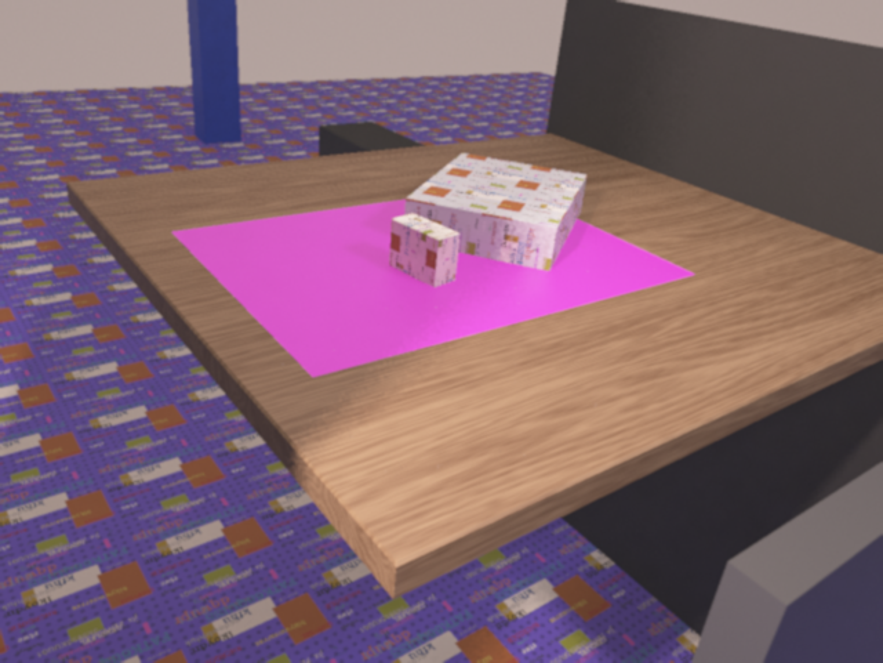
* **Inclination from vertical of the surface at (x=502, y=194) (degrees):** 90
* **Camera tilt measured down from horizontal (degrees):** 28
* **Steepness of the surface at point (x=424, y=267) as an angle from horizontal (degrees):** 90
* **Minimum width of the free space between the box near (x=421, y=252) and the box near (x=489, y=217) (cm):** 4.5
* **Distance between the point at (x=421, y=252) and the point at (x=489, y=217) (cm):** 10.4
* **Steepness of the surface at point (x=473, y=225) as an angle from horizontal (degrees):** 90
